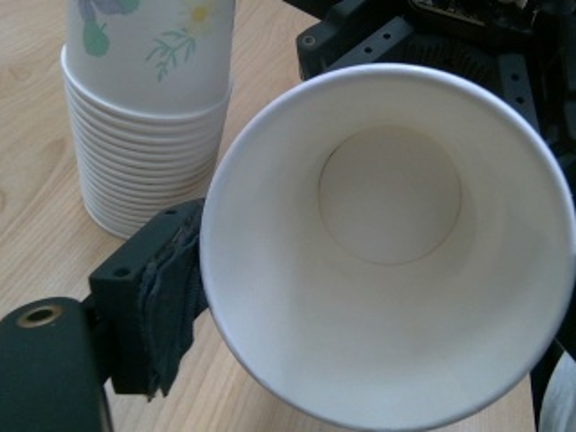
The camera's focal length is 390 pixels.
1. I'd like the distance from the camera to point 441,18. Roughly is fine. Don't use digits.
Fifteen centimetres.
2. What is the depth value of point 53,54? Roughly is fine. Don't use digits.
Thirty-one centimetres.
3. Is point 272,211 set back farther from the camera than point 535,294? Return a boolean.
True
4. Of the two, point 247,143 and point 544,22, which one is farther back?
Point 544,22.
